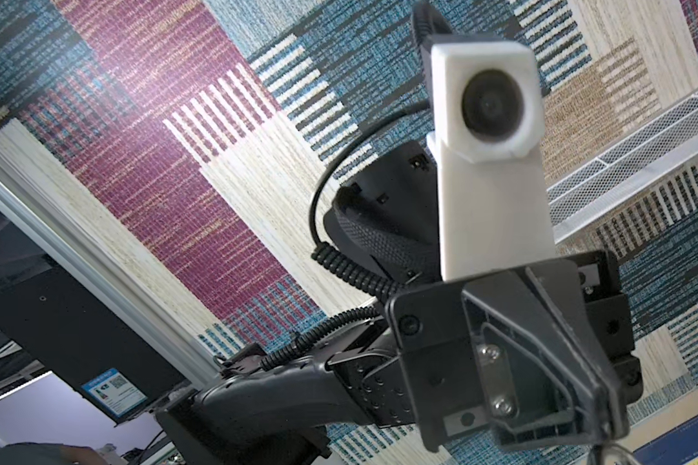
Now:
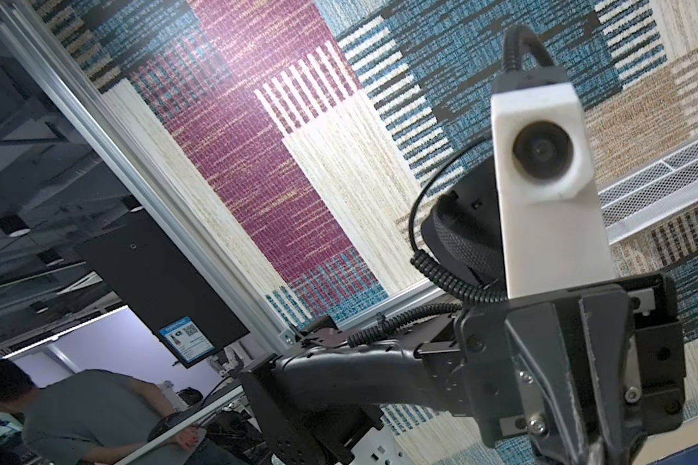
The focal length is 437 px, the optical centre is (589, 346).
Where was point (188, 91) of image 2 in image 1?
[88, 126]
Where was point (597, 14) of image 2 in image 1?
[517, 18]
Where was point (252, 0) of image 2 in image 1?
[151, 26]
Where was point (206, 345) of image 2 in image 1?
[137, 396]
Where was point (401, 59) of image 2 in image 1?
[320, 76]
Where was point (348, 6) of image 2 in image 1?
[257, 26]
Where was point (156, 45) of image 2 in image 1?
[47, 80]
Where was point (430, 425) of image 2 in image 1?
[391, 451]
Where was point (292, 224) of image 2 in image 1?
[219, 257]
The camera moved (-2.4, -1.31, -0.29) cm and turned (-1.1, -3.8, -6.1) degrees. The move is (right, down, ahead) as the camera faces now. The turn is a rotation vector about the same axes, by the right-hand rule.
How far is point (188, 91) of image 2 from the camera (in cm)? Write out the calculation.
Match in image 1: (88, 126)
Lens distortion: small, but non-square pixels can throw off triangulation
Depth by eye ~ 59.0 cm
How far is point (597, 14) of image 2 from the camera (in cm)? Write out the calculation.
Match in image 1: (517, 18)
Lens distortion: small, but non-square pixels can throw off triangulation
Depth by eye ~ 58.4 cm
